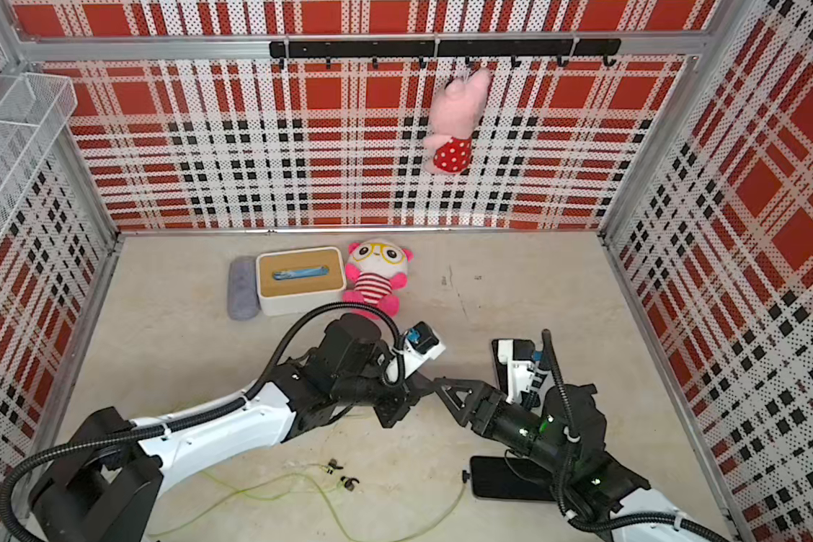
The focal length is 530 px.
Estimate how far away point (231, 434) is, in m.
0.527
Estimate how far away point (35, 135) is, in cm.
79.3
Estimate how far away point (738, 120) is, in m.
0.880
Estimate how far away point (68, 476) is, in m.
0.459
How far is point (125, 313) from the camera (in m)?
1.102
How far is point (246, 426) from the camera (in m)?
0.543
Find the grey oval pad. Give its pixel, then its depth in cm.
(243, 303), 107.3 cm
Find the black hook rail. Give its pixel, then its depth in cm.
(470, 50), 89.0 cm
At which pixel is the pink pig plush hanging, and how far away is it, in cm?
(449, 148), 99.4 cm
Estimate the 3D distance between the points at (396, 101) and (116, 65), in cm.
51.9
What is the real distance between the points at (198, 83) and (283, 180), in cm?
28.3
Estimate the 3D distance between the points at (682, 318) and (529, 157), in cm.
44.1
